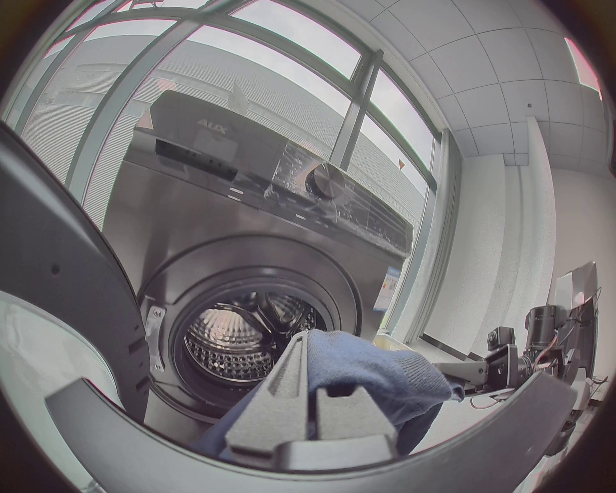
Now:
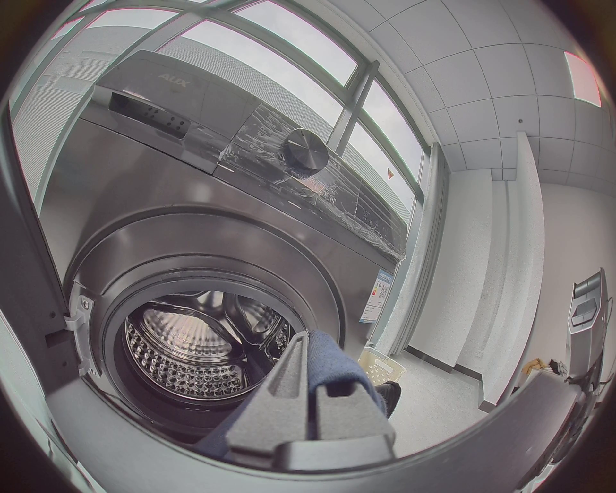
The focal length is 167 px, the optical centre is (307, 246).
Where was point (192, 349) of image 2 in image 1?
[228, 340]
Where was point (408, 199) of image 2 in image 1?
[422, 186]
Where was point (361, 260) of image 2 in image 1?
[372, 260]
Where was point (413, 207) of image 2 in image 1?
[426, 195]
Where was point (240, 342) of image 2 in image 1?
[269, 331]
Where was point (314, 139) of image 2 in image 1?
[333, 170]
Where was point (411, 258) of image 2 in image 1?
[425, 247]
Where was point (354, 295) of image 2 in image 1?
[367, 288]
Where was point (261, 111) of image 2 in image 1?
[289, 150]
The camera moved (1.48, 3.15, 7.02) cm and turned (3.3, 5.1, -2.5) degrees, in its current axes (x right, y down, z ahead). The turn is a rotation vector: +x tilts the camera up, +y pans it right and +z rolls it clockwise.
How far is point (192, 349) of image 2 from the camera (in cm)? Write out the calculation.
In image 1: (228, 340)
Lens distortion: too large to triangulate
Depth ~ 39.3 cm
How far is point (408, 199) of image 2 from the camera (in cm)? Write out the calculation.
In image 1: (422, 186)
Lens distortion: too large to triangulate
Depth ~ 184.2 cm
